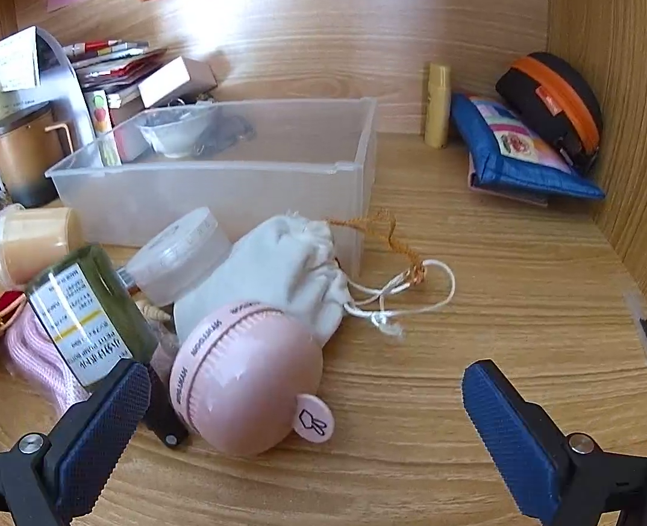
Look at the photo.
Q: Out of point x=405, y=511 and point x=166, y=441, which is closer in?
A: Point x=405, y=511
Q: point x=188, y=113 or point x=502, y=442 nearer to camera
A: Point x=502, y=442
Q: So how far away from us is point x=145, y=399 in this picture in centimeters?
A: 9.8 cm
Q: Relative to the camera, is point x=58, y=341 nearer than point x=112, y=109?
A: Yes
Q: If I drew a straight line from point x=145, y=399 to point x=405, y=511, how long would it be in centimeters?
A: 10.9 cm
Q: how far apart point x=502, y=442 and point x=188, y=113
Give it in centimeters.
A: 38.9 cm
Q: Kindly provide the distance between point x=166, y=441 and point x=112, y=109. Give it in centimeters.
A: 38.3 cm
